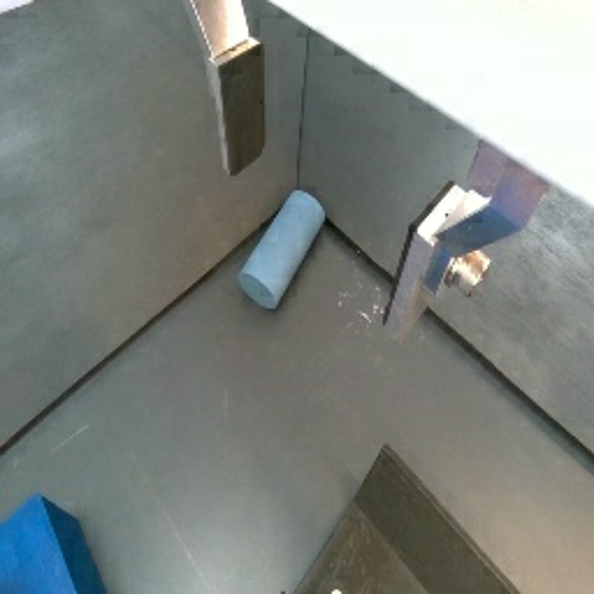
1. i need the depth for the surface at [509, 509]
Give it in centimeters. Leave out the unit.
26.5
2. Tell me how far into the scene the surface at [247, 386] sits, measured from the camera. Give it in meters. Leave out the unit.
0.310
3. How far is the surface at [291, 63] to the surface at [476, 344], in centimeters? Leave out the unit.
28.8
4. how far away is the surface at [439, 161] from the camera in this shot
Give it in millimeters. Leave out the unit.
335
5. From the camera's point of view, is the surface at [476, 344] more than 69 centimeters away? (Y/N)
N
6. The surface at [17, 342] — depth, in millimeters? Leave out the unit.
281
